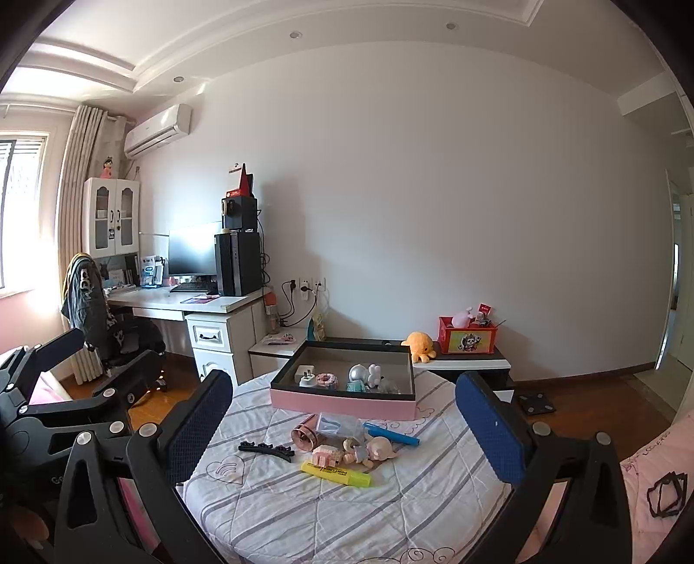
[request] How much distance separates the camera from the point at 455,243?
[A] 545 centimetres [B] 288 centimetres [C] 152 centimetres [D] 1032 centimetres
[reply] [C] 152 centimetres
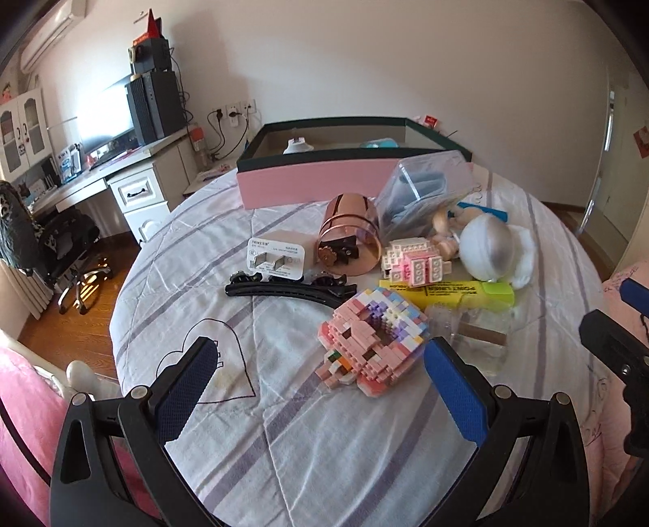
[request] How much distance separates the camera from the point at 505,108?
[A] 112 centimetres [B] 178 centimetres [C] 70 centimetres
[reply] [A] 112 centimetres
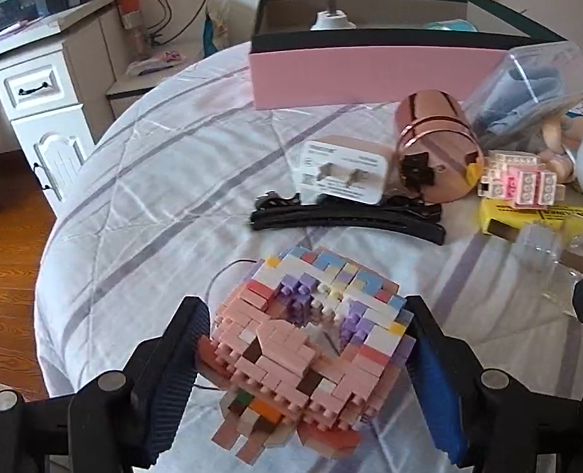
[request] How much distance separates the camera from the point at 67,204?
[A] 31 centimetres [B] 44 centimetres [C] 22 centimetres
[reply] [C] 22 centimetres
